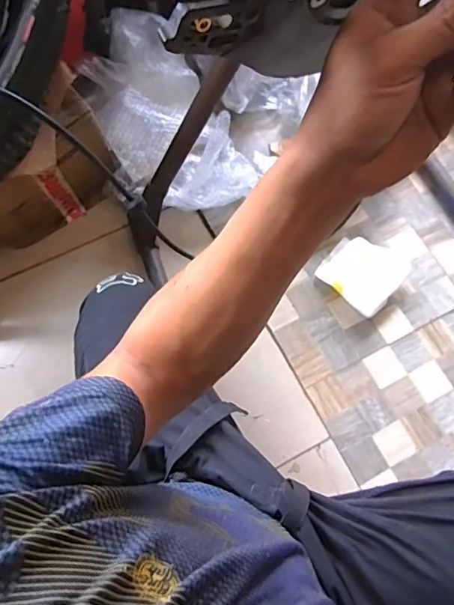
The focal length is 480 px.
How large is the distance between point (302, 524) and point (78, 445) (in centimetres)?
34.9

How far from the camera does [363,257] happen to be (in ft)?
3.249

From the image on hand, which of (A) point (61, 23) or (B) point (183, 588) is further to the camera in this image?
(A) point (61, 23)

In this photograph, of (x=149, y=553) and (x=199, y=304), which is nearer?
(x=149, y=553)

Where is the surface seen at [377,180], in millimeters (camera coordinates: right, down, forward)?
(87, -71, 279)

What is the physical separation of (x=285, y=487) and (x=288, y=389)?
38.3 cm

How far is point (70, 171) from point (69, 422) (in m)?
0.754

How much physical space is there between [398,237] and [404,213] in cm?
7.4

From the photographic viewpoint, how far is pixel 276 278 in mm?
339

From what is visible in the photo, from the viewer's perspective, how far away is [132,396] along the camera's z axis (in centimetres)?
35.3

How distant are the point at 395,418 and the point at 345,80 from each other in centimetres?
81.4

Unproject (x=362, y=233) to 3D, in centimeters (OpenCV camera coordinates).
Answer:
(30.3, -15.5, 107.6)

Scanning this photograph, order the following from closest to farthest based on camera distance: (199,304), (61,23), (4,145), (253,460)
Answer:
(199,304)
(253,460)
(61,23)
(4,145)

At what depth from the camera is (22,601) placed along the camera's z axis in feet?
0.689

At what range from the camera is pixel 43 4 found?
66.7 cm

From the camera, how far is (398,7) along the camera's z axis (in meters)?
0.250

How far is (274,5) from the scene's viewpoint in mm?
254

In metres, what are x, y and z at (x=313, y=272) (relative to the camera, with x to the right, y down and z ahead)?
(0.186, -0.065, 1.032)

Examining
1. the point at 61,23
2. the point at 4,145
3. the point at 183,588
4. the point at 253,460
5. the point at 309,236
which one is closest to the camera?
the point at 183,588

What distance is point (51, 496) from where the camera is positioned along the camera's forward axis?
260 mm

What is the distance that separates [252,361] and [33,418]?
2.219 feet

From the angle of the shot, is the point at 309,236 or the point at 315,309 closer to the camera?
the point at 309,236

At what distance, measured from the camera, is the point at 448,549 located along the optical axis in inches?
19.81
